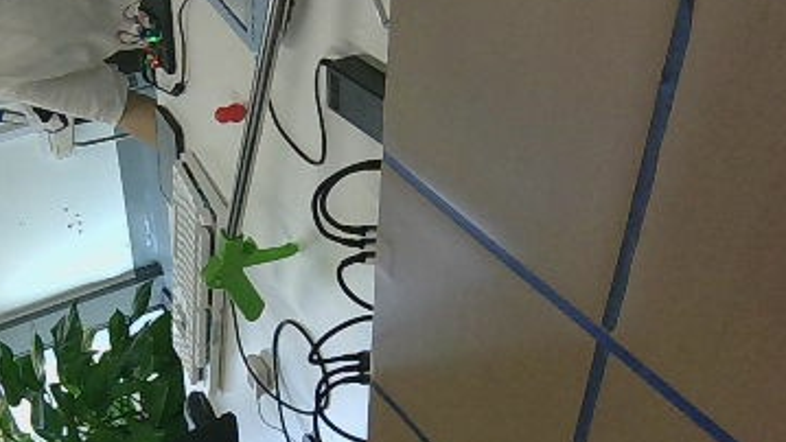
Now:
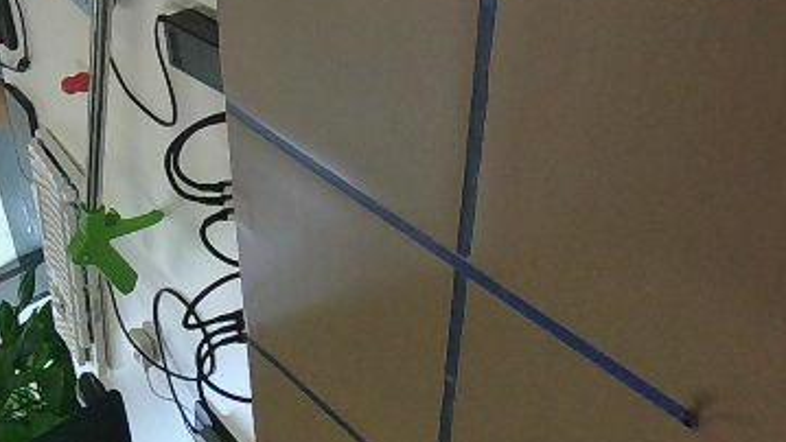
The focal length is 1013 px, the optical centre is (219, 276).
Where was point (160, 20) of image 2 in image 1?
[323, 64]
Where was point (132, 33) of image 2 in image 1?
[292, 73]
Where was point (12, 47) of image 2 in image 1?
[169, 71]
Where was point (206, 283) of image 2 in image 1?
[336, 321]
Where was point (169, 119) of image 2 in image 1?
[317, 158]
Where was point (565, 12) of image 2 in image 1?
[746, 109]
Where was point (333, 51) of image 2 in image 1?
[500, 117]
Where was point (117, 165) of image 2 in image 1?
[260, 196]
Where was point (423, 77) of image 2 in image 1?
[589, 153]
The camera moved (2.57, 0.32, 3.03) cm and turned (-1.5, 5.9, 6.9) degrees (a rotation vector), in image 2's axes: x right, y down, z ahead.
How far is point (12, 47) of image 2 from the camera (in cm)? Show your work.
Match in image 1: (169, 71)
Lens distortion: small
Without the rotation = (169, 71) rotated by (1.5, -5.9, -6.9) degrees = (37, 55)
Parallax in x = 37 - 12 = 25 px
Pixels from centre = 37 - 219 = -182 px
Depth = (focal length * move right - pixels from centre * move ahead) / parallax = (1013 * 2.57 - (-182) * 3.03) / 25 = (2603.41 - (-551.46)) / 25 = 3154.87 / 25 = 126.2 cm
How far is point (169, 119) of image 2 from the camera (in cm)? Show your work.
Match in image 1: (317, 158)
Lens distortion: small
Without the rotation = (317, 158) rotated by (1.5, -5.9, -6.9) degrees = (196, 127)
Parallax in x = 196 - 169 = 27 px
Pixels from centre = 196 - 219 = -23 px
Depth = (focal length * move right - pixels from centre * move ahead) / parallax = (1013 * 2.57 - (-23) * 3.03) / 27 = (2603.41 - (-69.69)) / 27 = 2673.1 / 27 = 99.0 cm
